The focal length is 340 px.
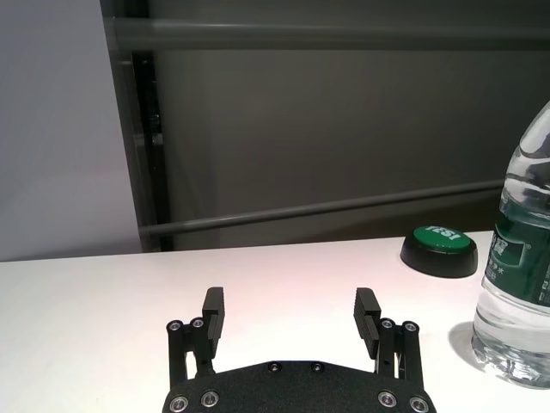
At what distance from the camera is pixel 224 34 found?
0.55 metres

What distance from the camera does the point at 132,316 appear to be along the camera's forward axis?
33.7 cm

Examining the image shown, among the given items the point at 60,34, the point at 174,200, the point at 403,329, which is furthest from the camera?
the point at 174,200

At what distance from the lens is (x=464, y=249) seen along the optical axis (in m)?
0.39

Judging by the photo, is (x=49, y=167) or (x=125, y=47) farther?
(x=125, y=47)

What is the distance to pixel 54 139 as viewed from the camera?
42.5 centimetres

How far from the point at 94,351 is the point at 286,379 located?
0.26m

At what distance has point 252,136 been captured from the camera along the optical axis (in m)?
0.87

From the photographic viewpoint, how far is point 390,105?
3.069 ft

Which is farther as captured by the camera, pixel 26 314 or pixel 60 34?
pixel 60 34

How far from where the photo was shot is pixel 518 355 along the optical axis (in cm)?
24.4

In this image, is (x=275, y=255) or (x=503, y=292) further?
(x=275, y=255)

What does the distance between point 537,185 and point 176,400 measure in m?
0.24

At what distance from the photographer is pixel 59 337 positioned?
0.31m

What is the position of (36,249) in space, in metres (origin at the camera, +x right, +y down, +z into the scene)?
(-0.329, 0.060, 0.466)

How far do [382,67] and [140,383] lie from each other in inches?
35.70

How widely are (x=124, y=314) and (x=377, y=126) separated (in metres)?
0.82

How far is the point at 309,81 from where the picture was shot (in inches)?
33.91

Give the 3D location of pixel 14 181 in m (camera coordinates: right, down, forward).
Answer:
(-0.333, -0.032, 0.430)

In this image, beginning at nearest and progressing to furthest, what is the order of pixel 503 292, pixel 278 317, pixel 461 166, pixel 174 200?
pixel 503 292, pixel 278 317, pixel 174 200, pixel 461 166

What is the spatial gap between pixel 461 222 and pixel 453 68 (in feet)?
1.61

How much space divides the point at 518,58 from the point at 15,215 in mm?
1278

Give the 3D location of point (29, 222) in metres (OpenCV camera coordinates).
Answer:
(-0.329, 0.022, 0.452)
